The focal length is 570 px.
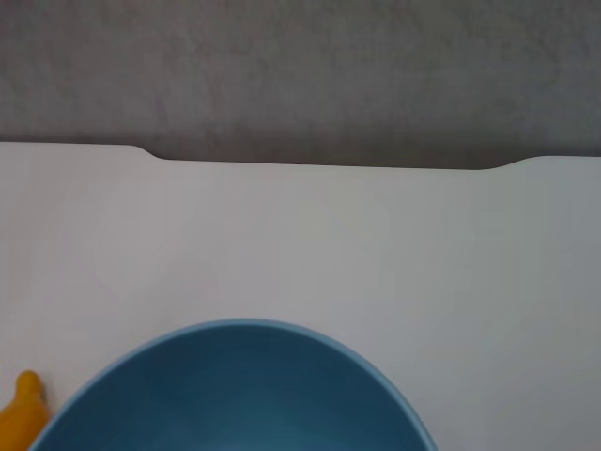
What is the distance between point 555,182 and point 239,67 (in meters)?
0.292

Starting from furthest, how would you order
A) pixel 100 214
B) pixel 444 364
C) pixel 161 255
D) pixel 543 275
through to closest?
pixel 100 214
pixel 161 255
pixel 543 275
pixel 444 364

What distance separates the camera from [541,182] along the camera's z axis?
1.547 ft

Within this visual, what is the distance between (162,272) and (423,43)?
0.278 m

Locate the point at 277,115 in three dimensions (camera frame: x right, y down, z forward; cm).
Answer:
(-2.9, -10.8, 55.1)

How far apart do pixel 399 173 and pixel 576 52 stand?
0.545ft

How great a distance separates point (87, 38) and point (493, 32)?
1.209 ft

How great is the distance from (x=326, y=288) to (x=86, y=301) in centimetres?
18.2

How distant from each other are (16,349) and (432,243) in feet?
1.013

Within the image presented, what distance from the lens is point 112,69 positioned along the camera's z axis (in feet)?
1.859

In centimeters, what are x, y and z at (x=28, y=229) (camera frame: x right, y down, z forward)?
(-25.2, 0.3, 52.1)

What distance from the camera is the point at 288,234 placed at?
46.3 cm

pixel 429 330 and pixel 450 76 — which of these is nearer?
pixel 429 330

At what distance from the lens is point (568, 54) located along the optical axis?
0.442 metres

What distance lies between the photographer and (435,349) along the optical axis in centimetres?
35.4

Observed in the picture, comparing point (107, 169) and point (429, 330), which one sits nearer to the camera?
point (429, 330)

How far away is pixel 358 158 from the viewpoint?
56.1 centimetres

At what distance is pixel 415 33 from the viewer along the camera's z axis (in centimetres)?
45.9

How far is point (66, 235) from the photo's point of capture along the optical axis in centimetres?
50.6

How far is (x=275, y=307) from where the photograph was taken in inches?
15.76

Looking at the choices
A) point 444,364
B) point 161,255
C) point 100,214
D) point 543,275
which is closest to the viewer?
point 444,364

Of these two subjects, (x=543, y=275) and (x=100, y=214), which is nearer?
(x=543, y=275)

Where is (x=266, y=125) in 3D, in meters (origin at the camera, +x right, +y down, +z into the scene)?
(-0.040, -0.101, 0.564)
